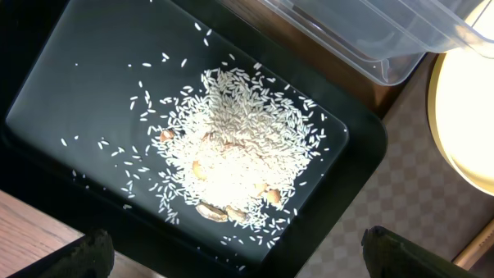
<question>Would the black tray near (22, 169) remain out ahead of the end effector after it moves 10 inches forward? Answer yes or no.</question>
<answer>No.</answer>
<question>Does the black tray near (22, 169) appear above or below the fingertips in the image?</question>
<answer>Above.</answer>
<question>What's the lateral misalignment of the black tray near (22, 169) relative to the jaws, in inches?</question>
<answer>Left: 6.6 inches.</answer>
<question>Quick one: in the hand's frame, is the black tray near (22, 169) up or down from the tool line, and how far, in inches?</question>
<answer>Down: 1.3 inches.</answer>
